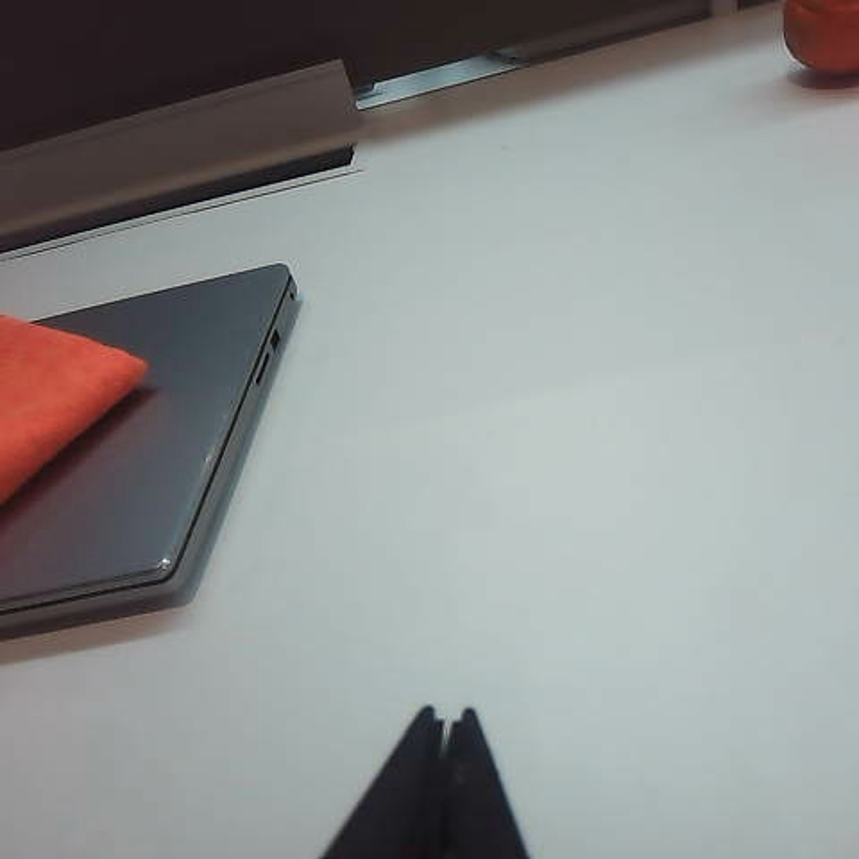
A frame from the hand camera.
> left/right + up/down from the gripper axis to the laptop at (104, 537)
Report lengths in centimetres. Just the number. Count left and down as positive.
14.9, 11.0
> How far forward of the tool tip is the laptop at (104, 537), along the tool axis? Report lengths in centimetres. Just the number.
17.0
